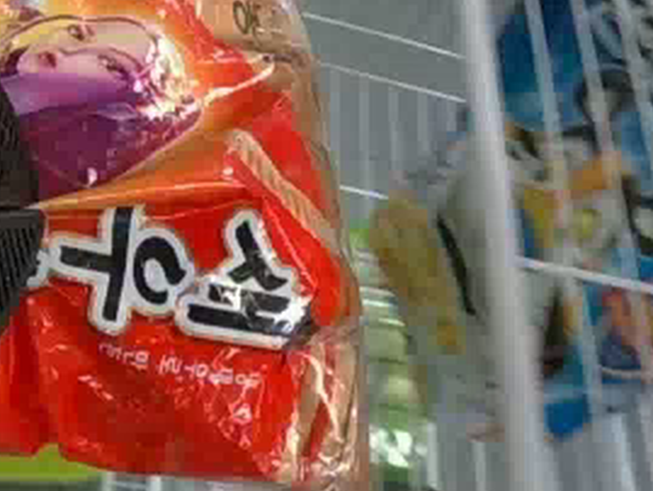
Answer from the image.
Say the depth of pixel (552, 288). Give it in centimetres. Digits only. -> 51.1
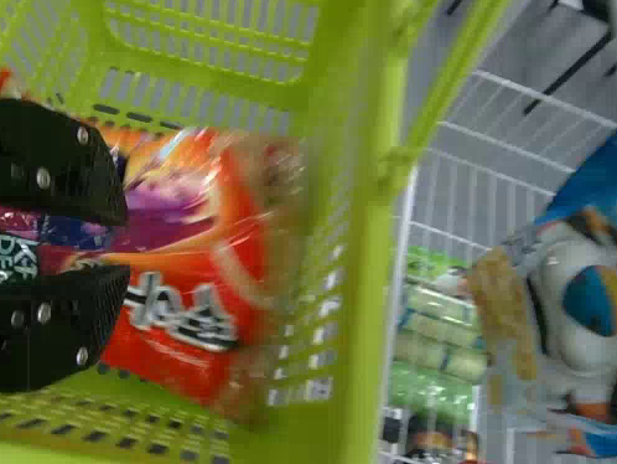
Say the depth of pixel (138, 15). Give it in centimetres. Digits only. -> 38.3
